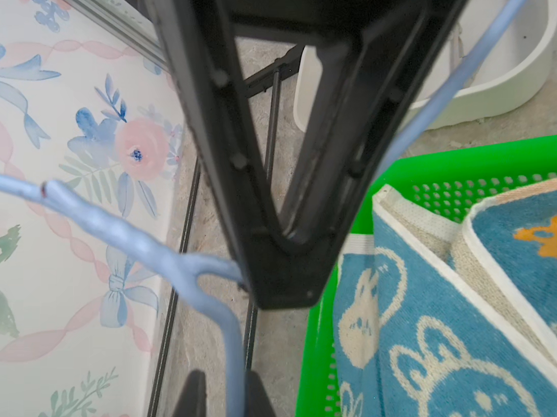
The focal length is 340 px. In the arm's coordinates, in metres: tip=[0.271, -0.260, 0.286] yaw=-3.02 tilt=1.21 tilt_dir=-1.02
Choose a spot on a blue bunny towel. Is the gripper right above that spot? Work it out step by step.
Blue bunny towel: at (449, 389)
Spot straight below the gripper: (428, 395)
Error right in the picture ≈ 0.009 m
Error up in the picture ≈ 0.002 m
Picture right, in the arm's axes = (cos(yaw), sin(yaw)) = (cos(-3.02), sin(-3.02)) = (-0.993, -0.121)
Picture up, in the arm's axes = (-sin(yaw), cos(yaw)) = (0.121, -0.993)
Move = error right * picture right + error up * picture up = 0.009 * (-0.993, -0.121) + 0.002 * (0.121, -0.993) = (-0.009, -0.003) m
New position = tip + move = (0.271, -0.260) + (-0.009, -0.003) = (0.262, -0.263) m
Length of the move = sqrt((-0.009)^2 + (-0.003)^2) = 0.009 m
Lined up (within 0.02 m)? 0.009 < 0.02, so yes
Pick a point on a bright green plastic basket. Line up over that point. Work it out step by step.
Bright green plastic basket: at (445, 180)
Spot straight below the gripper: (428, 395)
Error right in the picture ≈ 0.028 m
Error up in the picture ≈ 0.130 m
Picture right, in the arm's axes = (cos(yaw), sin(yaw)) = (cos(-3.02), sin(-3.02)) = (-0.993, -0.121)
Picture up, in the arm's axes = (-sin(yaw), cos(yaw)) = (0.121, -0.993)
Move = error right * picture right + error up * picture up = 0.028 * (-0.993, -0.121) + 0.130 * (0.121, -0.993) = (-0.012, -0.132) m
New position = tip + move = (0.271, -0.260) + (-0.012, -0.132) = (0.259, -0.392) m
Length of the move = sqrt((-0.012)^2 + (-0.132)^2) = 0.133 m
Lined up before moving (within 0.02 m)? 0.133 >= 0.02, so no
